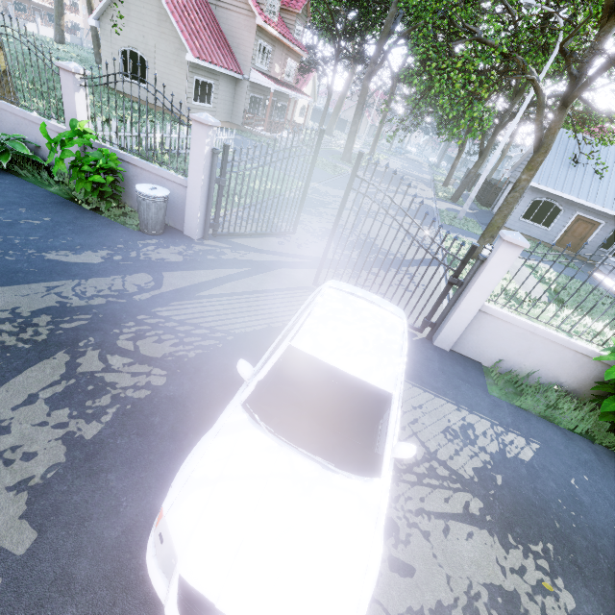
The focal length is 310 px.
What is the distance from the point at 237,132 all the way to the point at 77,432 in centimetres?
2280

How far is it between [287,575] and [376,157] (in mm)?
45966

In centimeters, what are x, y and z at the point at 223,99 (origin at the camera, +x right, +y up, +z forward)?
(-565, 1399, 2067)

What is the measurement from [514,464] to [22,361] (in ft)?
21.9

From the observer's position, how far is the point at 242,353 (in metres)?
4.75

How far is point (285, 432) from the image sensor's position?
2.76 metres

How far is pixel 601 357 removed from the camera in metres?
5.36

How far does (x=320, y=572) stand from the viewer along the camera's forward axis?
2100 mm

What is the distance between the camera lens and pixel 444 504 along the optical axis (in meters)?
3.69

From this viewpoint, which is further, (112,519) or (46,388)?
(46,388)

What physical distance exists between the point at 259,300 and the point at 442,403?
3758 mm

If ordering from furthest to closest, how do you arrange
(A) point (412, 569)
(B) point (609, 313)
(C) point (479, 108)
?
(B) point (609, 313), (C) point (479, 108), (A) point (412, 569)

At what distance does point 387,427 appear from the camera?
2.88m

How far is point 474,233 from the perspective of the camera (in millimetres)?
17531

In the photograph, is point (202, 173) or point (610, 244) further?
point (610, 244)

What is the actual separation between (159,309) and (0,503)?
115 inches

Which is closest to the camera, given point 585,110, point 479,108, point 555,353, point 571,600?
point 571,600

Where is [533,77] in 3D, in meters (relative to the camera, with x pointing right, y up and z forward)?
(7.25, 7.37, 9.85)

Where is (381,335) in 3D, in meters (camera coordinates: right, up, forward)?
(0.87, -0.33, 3.59)

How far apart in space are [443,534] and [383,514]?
147 cm

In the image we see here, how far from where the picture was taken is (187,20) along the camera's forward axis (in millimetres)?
16797

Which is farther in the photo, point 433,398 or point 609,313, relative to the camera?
point 609,313

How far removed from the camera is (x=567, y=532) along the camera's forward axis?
387 cm
